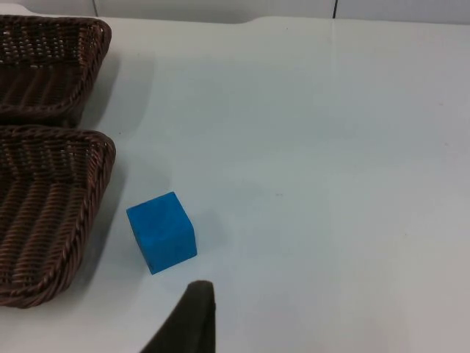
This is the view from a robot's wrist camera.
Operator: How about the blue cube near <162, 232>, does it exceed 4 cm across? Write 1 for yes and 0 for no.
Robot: 1
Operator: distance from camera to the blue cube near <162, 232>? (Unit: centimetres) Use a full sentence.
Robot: By my estimate, the blue cube near <162, 232> is 40.6 cm from the camera.
